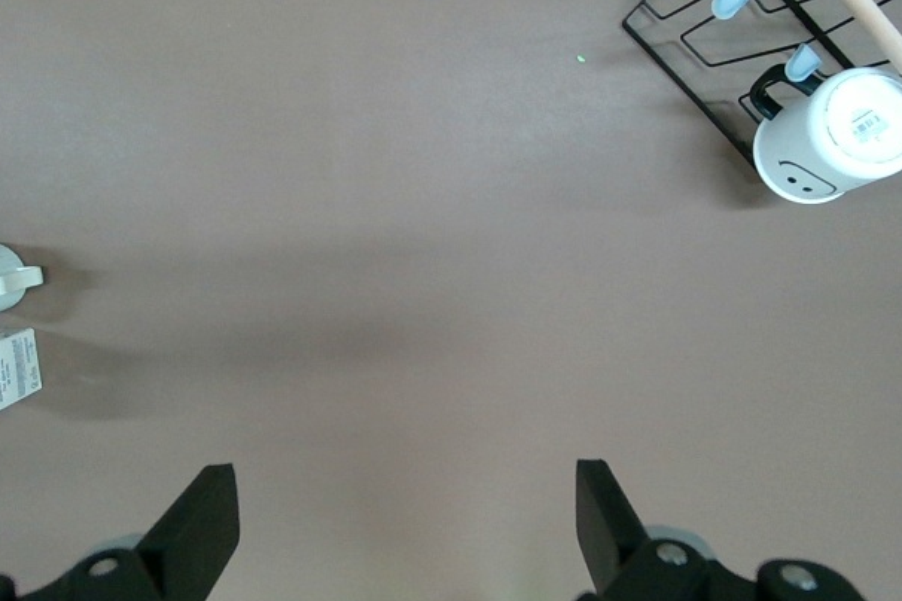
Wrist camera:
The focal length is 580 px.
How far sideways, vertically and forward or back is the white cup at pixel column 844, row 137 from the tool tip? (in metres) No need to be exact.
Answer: Right 0.31 metres, then up 0.12 metres, then forward 0.28 metres.
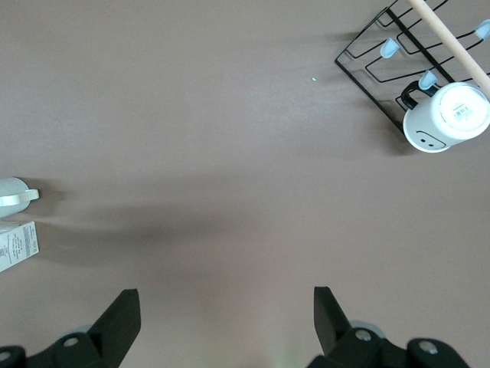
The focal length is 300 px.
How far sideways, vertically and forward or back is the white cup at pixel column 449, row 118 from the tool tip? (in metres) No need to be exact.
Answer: Right 0.31 metres, then up 0.13 metres, then forward 0.28 metres.
